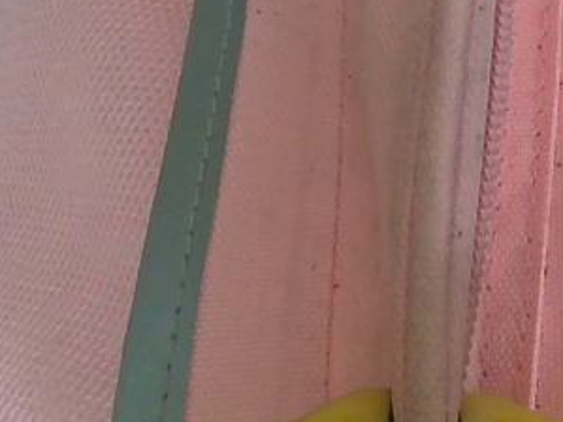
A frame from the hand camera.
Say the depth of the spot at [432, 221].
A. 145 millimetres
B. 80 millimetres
B.

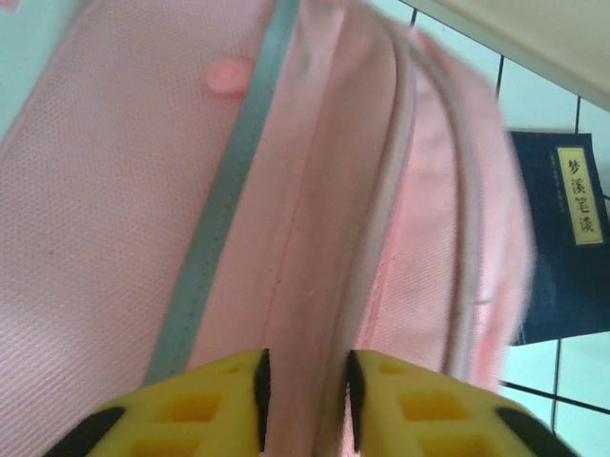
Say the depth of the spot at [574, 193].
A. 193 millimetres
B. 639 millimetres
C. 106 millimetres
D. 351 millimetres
D.

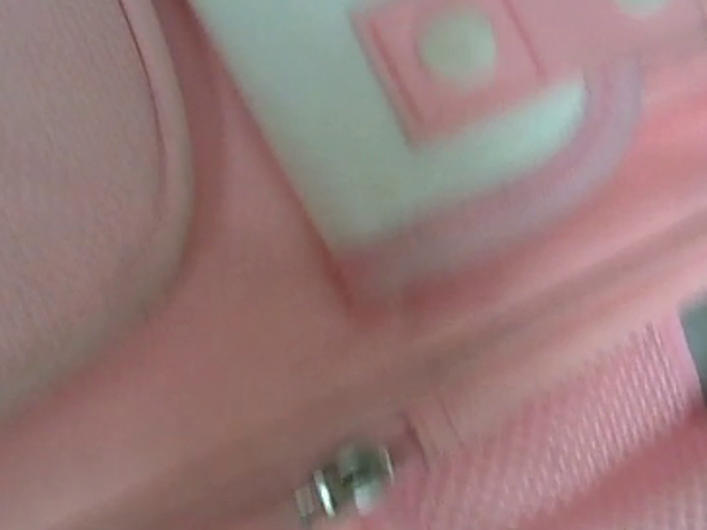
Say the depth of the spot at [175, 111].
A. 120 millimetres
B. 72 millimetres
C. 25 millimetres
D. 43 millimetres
A.

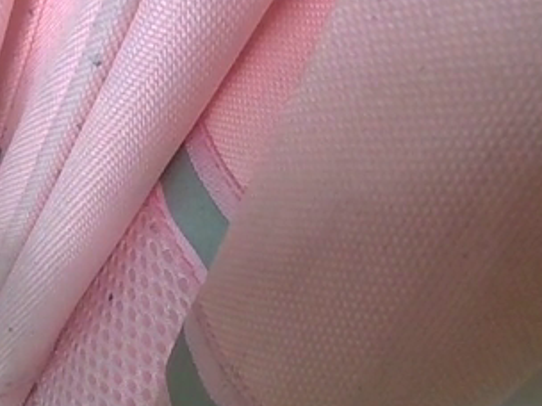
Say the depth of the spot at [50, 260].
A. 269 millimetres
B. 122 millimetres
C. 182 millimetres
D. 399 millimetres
B.

